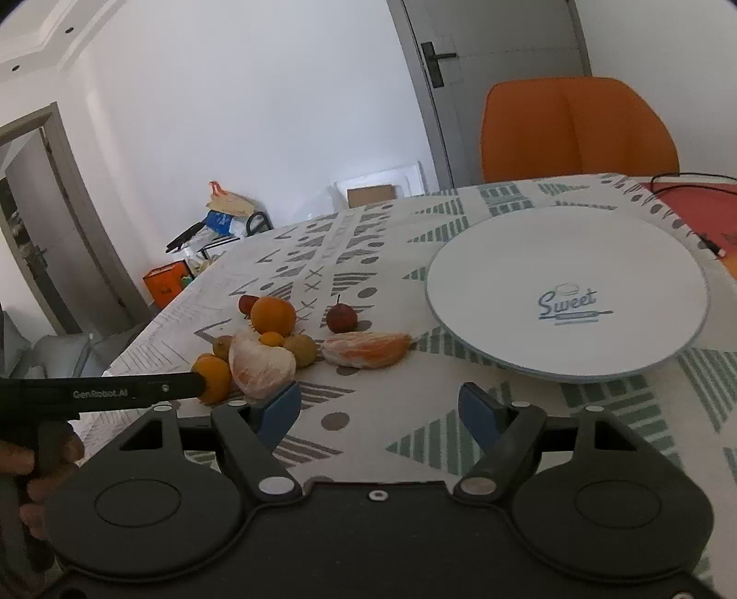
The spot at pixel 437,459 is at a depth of 0.163 m.
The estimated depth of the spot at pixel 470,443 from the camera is 0.164 m.
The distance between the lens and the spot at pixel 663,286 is 0.179 m.
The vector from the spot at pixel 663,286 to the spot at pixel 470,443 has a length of 0.174 m.
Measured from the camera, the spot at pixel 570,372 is 0.140 m away.
